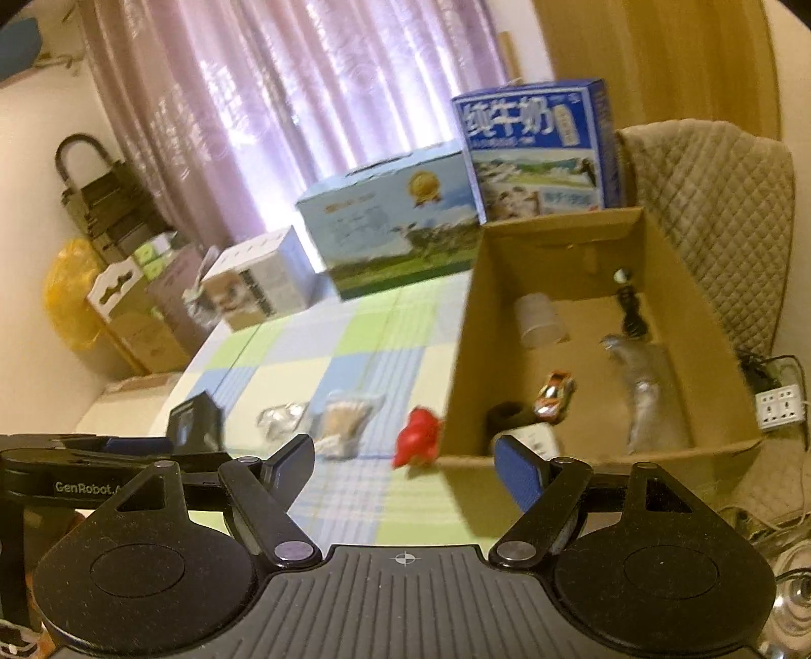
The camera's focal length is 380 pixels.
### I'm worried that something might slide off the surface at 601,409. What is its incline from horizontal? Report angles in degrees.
1

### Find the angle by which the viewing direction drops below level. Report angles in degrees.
35

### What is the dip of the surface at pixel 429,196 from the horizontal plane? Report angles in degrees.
89

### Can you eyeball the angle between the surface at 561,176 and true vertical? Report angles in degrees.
0

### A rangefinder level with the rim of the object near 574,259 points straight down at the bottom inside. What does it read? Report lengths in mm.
128

